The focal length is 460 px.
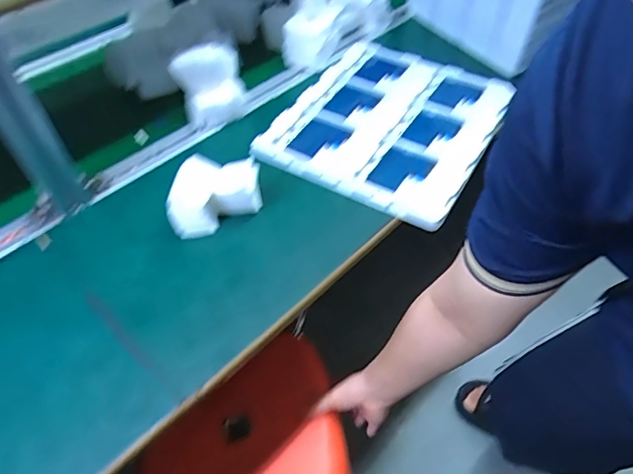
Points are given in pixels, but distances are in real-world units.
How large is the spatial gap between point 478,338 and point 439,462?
717 mm

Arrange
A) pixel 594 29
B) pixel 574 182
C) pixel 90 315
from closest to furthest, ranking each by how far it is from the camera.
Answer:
pixel 594 29, pixel 574 182, pixel 90 315

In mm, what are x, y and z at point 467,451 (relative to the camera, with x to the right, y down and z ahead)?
(342, 486, 1034)

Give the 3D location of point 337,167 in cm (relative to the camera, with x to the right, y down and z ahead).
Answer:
(2.8, -9.3, 60.9)

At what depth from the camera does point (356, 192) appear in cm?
59.1

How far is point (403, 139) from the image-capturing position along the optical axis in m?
0.64

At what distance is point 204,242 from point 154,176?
0.468 ft

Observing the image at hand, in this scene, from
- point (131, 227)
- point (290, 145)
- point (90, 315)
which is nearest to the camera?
point (90, 315)

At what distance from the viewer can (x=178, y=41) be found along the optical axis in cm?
74.8

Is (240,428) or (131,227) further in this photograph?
(240,428)

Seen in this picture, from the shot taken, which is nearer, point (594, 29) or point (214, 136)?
point (594, 29)

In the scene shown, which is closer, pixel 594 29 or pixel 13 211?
pixel 594 29

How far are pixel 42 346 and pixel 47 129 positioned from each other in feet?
0.87

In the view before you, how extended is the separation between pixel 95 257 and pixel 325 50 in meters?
0.48

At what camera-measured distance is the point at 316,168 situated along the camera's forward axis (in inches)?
23.84

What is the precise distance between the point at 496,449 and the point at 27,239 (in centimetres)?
101.6

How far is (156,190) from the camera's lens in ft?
1.99

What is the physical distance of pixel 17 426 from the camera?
0.43 meters

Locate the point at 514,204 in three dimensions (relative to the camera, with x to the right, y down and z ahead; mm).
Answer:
(133, -22, 307)

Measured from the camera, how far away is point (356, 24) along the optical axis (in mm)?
796

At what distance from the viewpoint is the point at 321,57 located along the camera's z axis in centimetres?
74.9

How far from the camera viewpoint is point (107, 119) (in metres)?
0.64

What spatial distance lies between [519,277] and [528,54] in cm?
50.8
